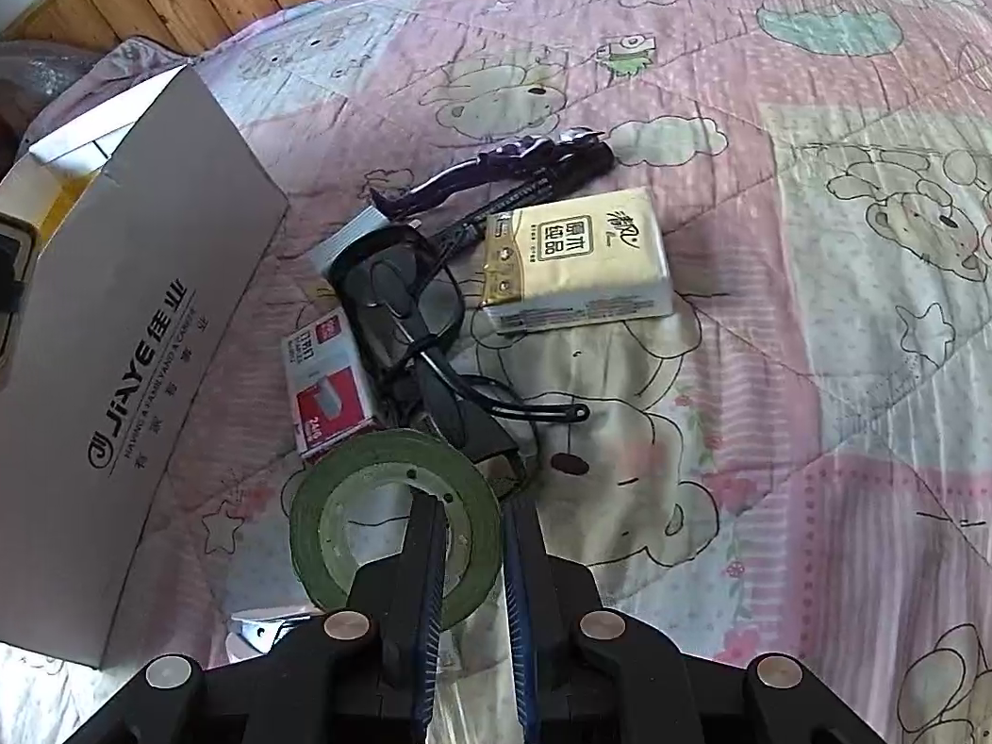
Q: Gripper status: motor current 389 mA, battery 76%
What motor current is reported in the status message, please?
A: 389 mA
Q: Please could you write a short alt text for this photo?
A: Gripper above assorted items on a quilt
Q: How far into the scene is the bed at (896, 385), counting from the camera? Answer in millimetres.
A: 174
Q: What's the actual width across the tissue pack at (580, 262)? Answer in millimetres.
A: 73
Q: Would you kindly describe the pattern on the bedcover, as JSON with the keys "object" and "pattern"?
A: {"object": "bedcover", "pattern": "cartoon bears, stars and clouds on pastel patches"}
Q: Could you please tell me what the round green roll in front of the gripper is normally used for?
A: Sticking or sealing things
